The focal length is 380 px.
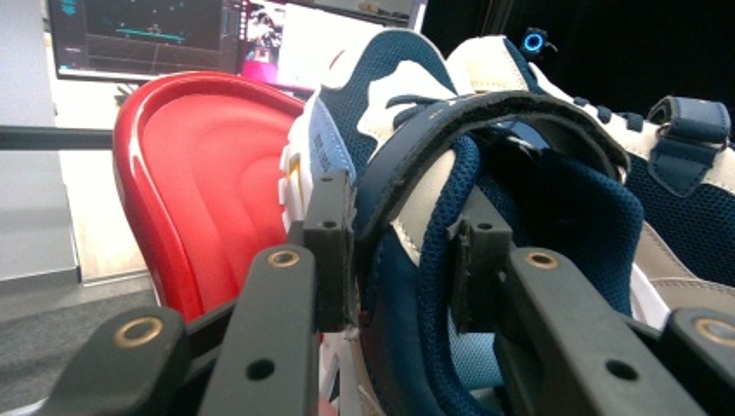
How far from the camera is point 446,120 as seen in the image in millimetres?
91

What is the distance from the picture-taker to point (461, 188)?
0.088m

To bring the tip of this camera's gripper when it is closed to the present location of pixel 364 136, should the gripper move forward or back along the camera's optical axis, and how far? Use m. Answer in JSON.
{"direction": "forward", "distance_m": 0.033}

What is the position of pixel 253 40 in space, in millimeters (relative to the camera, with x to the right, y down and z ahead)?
(-468, -691, 1546)

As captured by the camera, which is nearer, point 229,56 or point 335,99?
point 335,99

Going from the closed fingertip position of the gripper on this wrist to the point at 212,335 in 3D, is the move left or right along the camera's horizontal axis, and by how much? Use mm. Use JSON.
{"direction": "left", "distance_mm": 34}

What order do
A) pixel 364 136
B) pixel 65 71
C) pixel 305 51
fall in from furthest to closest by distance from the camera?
pixel 305 51, pixel 65 71, pixel 364 136

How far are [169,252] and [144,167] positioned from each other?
0.046 m

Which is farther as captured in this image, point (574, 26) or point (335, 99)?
point (574, 26)

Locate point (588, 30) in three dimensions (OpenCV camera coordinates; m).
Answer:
(0.734, -0.590, 1.238)

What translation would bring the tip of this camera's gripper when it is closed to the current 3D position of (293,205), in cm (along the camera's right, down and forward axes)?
(-3.6, 0.4, 5.5)

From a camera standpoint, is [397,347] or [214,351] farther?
[397,347]

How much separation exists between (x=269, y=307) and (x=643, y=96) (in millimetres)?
1441

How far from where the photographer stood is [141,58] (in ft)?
4.240

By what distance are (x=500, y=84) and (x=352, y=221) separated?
147 mm

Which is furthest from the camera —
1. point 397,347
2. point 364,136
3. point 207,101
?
point 207,101

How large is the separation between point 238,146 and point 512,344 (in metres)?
0.197

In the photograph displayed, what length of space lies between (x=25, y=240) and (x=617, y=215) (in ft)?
5.719

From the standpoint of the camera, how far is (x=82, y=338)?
1264mm

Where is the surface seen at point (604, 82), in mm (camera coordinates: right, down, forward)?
(777, -413, 1224)

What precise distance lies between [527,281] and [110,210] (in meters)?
2.205

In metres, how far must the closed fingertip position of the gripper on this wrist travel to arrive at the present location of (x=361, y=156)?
0.031

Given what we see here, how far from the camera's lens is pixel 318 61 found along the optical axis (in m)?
1.761

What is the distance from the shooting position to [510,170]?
124 millimetres

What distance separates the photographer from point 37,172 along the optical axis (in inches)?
48.55

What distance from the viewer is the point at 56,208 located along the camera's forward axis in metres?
1.313

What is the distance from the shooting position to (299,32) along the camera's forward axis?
5.388ft
